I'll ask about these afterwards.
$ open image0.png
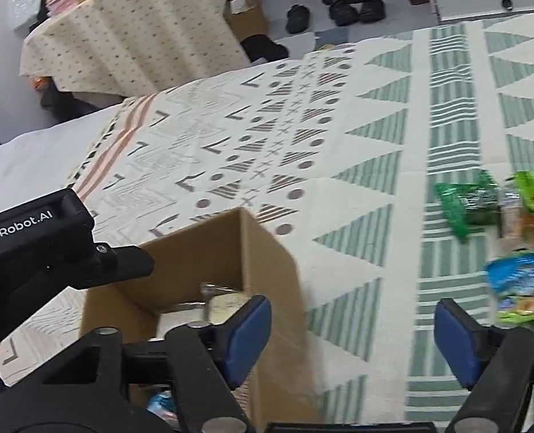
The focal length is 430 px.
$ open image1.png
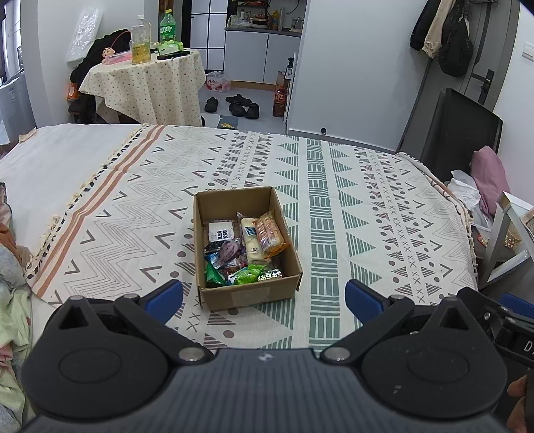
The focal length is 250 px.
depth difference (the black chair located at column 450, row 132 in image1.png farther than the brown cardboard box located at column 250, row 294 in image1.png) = 36 cm
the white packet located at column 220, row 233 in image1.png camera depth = 46 cm
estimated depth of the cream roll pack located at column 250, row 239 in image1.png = 44 cm
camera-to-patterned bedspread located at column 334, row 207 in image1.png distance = 61 cm
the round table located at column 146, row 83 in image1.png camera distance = 80 cm
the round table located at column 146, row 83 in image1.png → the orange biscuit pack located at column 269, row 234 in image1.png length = 85 cm
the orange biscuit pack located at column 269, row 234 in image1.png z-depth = 41 cm
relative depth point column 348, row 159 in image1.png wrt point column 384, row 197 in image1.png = 12 cm
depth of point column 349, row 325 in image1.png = 39 cm
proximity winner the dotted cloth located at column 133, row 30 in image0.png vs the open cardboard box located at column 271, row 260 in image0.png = The open cardboard box
